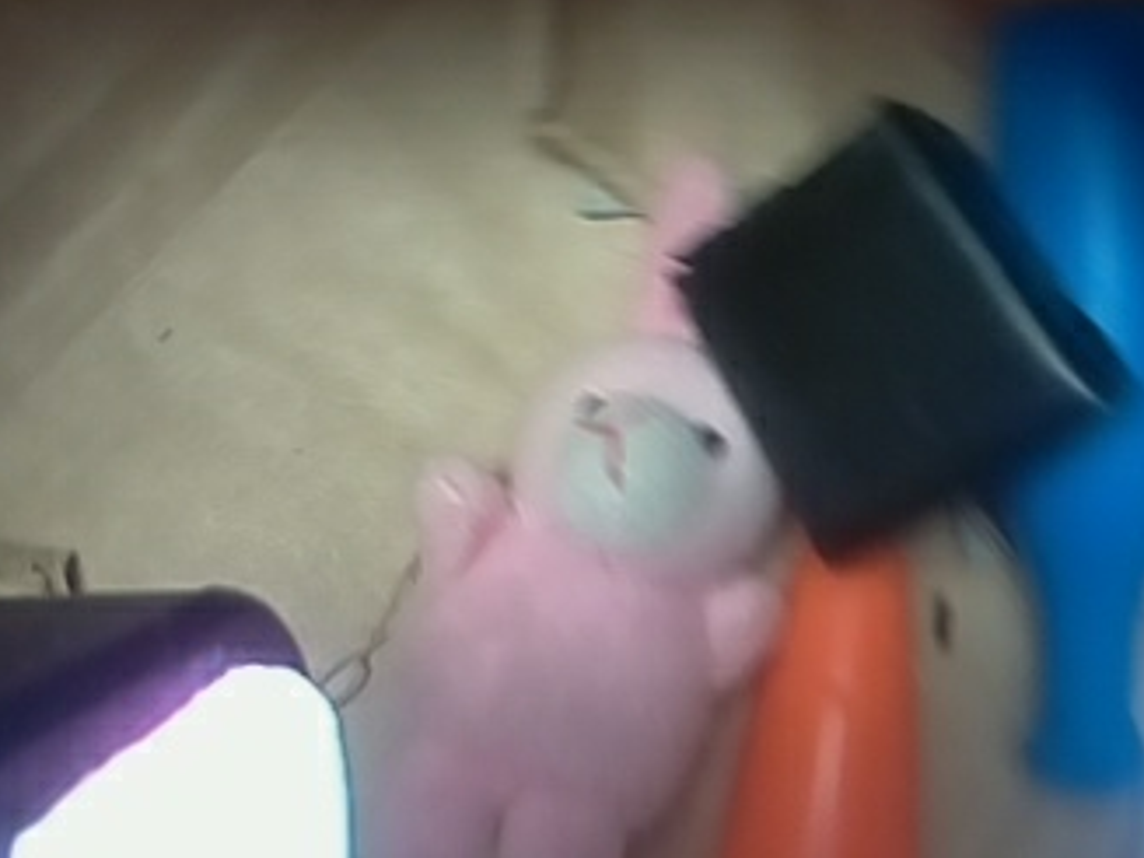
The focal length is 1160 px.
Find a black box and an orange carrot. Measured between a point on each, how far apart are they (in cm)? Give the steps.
Black box: at (897, 327), depth: about 14.4 cm
Orange carrot: at (813, 845), depth: about 15.1 cm
Difference across the image: about 7.0 cm
Depth difference = 15.1 - 14.4 = 0.7 cm
Total distance = sqrt(difference across the image^2 + depth difference^2) = sqrt(7.0^2 + 0.7^2) = 7.0 cm
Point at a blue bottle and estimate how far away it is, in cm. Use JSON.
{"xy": [1131, 215], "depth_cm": 15.8}
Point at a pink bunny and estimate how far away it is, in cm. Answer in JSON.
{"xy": [592, 639], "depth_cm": 14.3}
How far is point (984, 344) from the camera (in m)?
0.139
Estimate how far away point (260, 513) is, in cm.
16.7
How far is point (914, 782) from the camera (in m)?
0.160
